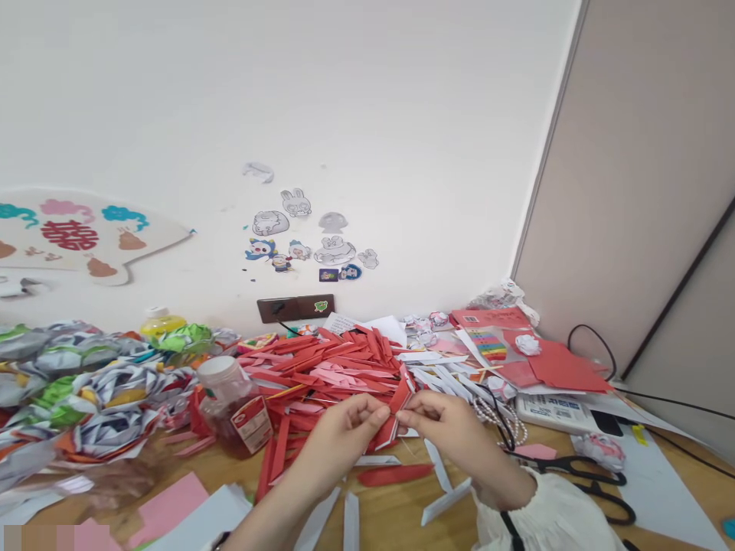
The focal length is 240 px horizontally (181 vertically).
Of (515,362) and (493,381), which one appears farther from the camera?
(515,362)

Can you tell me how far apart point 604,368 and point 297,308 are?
695mm

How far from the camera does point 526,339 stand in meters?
0.495

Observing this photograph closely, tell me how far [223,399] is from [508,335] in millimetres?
573

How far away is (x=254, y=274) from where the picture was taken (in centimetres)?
58.4

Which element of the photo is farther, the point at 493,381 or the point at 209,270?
the point at 209,270

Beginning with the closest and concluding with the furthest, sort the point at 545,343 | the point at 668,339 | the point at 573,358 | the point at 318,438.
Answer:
the point at 318,438 < the point at 668,339 < the point at 573,358 < the point at 545,343

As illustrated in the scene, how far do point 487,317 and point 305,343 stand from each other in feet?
1.537

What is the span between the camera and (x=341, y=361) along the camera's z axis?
488mm

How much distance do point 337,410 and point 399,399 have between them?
6.6 centimetres

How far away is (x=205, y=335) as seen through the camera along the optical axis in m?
0.330

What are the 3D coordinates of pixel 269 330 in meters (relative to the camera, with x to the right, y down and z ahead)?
(-0.237, 0.181, 0.646)

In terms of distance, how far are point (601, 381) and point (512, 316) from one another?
0.290m

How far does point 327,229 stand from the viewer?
553mm

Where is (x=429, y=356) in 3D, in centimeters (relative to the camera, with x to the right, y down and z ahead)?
(13.0, 22.3, 49.8)

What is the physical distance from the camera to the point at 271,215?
524 millimetres

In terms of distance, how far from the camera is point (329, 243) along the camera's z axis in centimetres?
56.9

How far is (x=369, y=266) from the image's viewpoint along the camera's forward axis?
1.996ft

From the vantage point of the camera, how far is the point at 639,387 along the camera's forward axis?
1.285ft

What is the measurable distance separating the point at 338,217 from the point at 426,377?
1.520 feet

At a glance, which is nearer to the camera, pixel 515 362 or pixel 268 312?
pixel 515 362

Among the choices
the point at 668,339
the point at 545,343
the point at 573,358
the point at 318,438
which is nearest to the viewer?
the point at 318,438

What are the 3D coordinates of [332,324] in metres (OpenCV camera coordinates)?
(-0.083, 0.162, 0.626)
